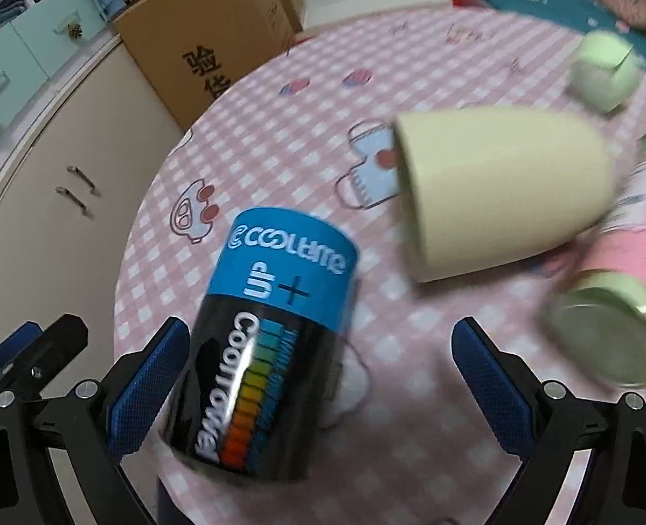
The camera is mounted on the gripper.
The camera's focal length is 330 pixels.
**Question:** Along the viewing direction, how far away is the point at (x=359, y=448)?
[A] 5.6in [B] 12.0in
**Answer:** [A] 5.6in

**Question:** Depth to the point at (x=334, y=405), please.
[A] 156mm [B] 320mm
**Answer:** [A] 156mm

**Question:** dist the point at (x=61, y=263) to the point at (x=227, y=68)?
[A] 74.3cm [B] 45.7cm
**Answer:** [A] 74.3cm

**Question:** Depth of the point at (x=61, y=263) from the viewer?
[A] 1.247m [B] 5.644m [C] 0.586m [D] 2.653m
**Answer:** [C] 0.586m

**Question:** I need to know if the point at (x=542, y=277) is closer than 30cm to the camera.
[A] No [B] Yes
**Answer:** [B] Yes

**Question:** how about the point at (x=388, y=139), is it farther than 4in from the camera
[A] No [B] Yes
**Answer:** [B] Yes

